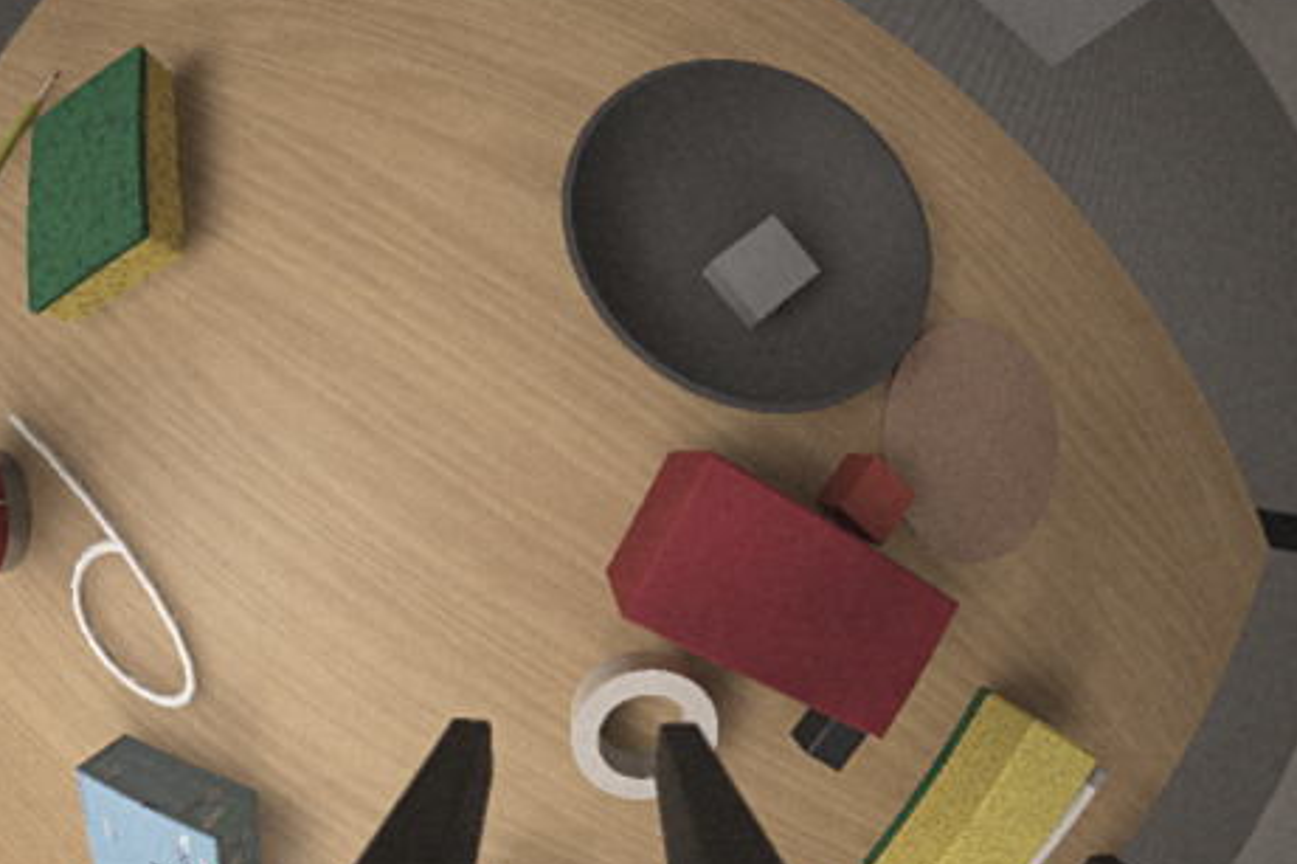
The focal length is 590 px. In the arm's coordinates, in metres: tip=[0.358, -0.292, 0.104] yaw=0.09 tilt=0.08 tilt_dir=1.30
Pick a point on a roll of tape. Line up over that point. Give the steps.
Roll of tape: at (614, 688)
Where the gripper would land: (568, 607)
Offset right in the picture ≈ 0.015 m
Offset up in the picture ≈ -0.021 m
Picture right, in the arm's axes = (cos(yaw), sin(yaw)) = (cos(0.09), sin(0.09)) = (0.996, 0.090)
Picture up, in the arm's axes = (-sin(yaw), cos(yaw)) = (-0.090, 0.996)
Move = offset right × picture right + offset up × picture up = 0.015 × (0.996, 0.090) + (-0.021) × (-0.090, 0.996) = (0.017, -0.020) m
Goal = tip + move = (0.358, -0.292) + (0.017, -0.020) = (0.375, -0.312) m
Length of the move = √(0.017² + (-0.020)²) = 0.026 m
Lined up to begin with (within 0.02 m)? 0.026 ≥ 0.02, so no
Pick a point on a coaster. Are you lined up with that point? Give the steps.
Coaster: at (972, 440)
Where the gripper would land: (568, 607)
Offset right in the picture ≈ 0.153 m
Offset up in the picture ≈ 0.063 m
Picture right, in the arm's axes = (cos(yaw), sin(yaw)) = (cos(0.09), sin(0.09)) = (0.996, 0.090)
Picture up, in the arm's axes = (-sin(yaw), cos(yaw)) = (-0.090, 0.996)
Move = offset right × picture right + offset up × picture up = 0.153 × (0.996, 0.090) + 0.063 × (-0.090, 0.996) = (0.147, 0.077) m
Goal = tip + move = (0.358, -0.292) + (0.147, 0.077) = (0.505, -0.215) m
Length of the move = √(0.147² + 0.077²) = 0.166 m
Lined up (within 0.02 m)? 0.166 ≥ 0.02, so no
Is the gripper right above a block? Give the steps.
Block: at (775, 592)
Where the gripper would land: (568, 607)
Offset right in the picture ≈ 0.050 m
Offset up in the picture ≈ 0.020 m
Picture right, in the arm's axes = (cos(yaw), sin(yaw)) = (cos(0.09), sin(0.09)) = (0.996, 0.090)
Picture up, in the arm's axes = (-sin(yaw), cos(yaw)) = (-0.090, 0.996)
Move = offset right × picture right + offset up × picture up = 0.050 × (0.996, 0.090) + 0.020 × (-0.090, 0.996) = (0.048, 0.024) m
Goal = tip + move = (0.358, -0.292) + (0.048, 0.024) = (0.406, -0.268) m
Length of the move = √(0.048² + 0.024²) = 0.054 m
Lined up (within 0.02 m)? 0.054 ≥ 0.02, so no
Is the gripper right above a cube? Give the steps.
Cube: at (828, 738)
Where the gripper would land: (568, 607)
Offset right in the picture ≈ 0.092 m
Offset up in the picture ≈ -0.044 m
Picture right, in the arm's axes = (cos(yaw), sin(yaw)) = (cos(0.09), sin(0.09)) = (0.996, 0.090)
Picture up, in the arm's axes = (-sin(yaw), cos(yaw)) = (-0.090, 0.996)
Move = offset right × picture right + offset up × picture up = 0.092 × (0.996, 0.090) + (-0.044) × (-0.090, 0.996) = (0.096, -0.036) m
Goal = tip + move = (0.358, -0.292) + (0.096, -0.036) = (0.454, -0.328) m
Length of the move = √(0.096² + (-0.036)²) = 0.103 m
Lined up (within 0.02 m)? 0.103 ≥ 0.02, so no
